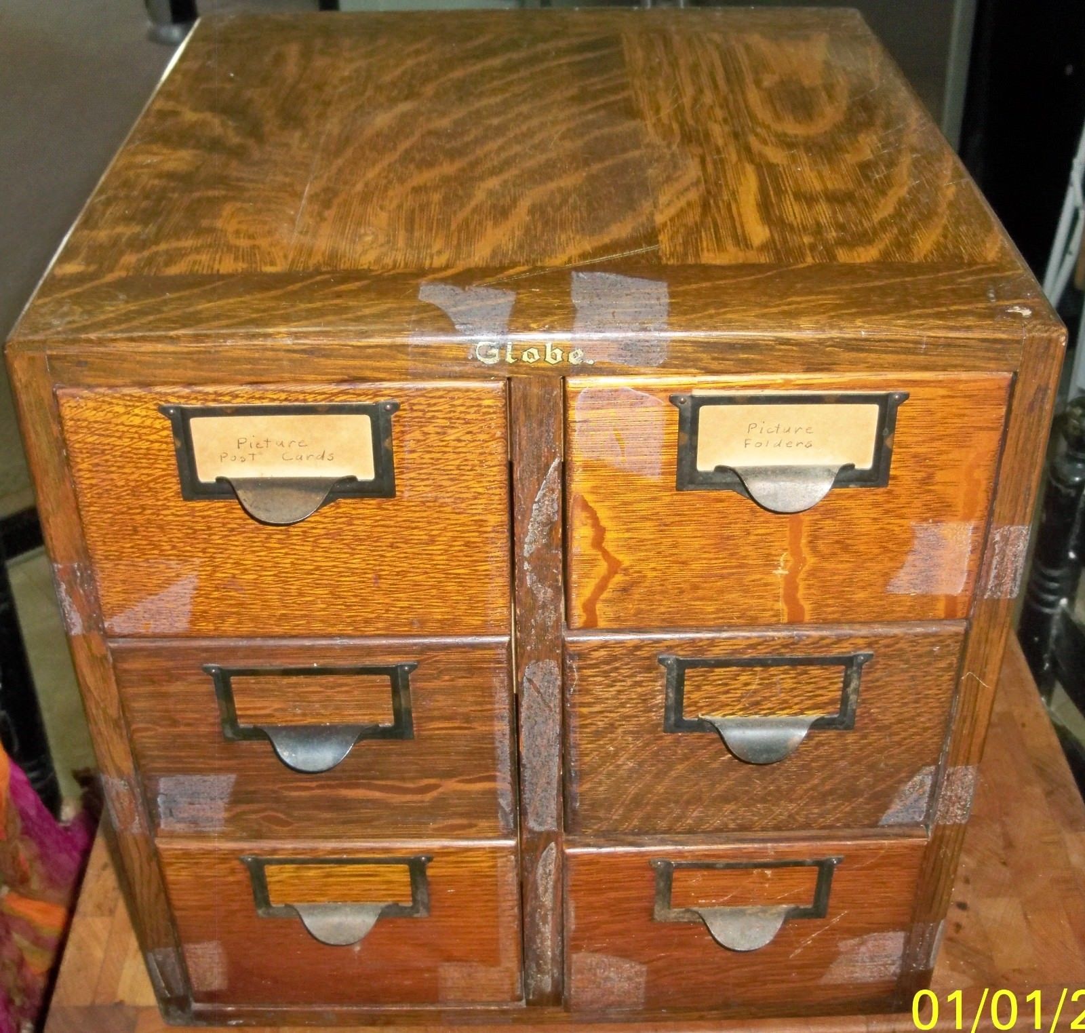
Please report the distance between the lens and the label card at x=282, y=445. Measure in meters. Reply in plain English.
It's roughly 0.769 metres from the lens.
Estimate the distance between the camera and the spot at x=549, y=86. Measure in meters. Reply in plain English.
Approximately 0.945 metres.
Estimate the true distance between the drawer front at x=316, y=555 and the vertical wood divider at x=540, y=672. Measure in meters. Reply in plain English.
Best guess: 0.102 metres.
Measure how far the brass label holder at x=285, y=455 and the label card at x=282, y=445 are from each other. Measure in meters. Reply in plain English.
Straight line: 0.004 metres.
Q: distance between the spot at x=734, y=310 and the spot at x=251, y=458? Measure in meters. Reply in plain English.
Roughly 0.182 metres in a straight line.
